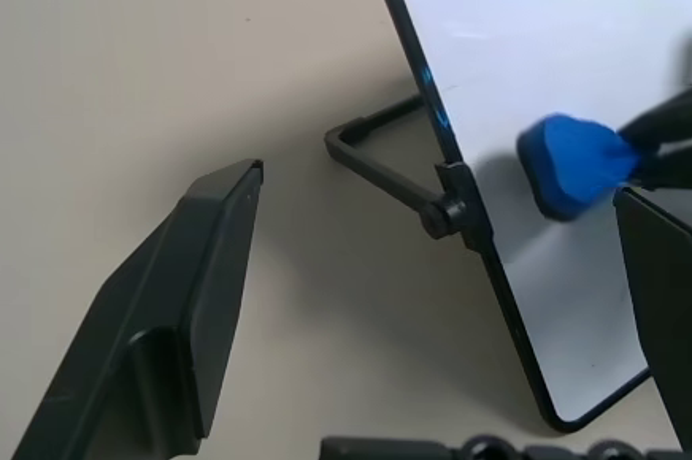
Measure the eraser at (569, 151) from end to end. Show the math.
Physical size ≈ 3.7 cm
Opposite edges: (545, 117), (602, 197)
Size in the image = sqrt((602 - 545)^2 + (197 - 117)^2) = 98 px
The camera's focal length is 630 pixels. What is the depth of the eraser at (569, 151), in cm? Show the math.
Distance from the camera = focal length * physical size / size in the image = 630 * 3.7 / 98 = 23.8 cm
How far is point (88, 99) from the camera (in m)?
0.327
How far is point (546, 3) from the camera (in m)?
0.228
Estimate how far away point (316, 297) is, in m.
0.284
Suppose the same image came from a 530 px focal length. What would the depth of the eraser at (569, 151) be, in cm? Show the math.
Distance from the camera = focal length * physical size / size in the image = 530 * 3.7 / 98 = 20.0 cm
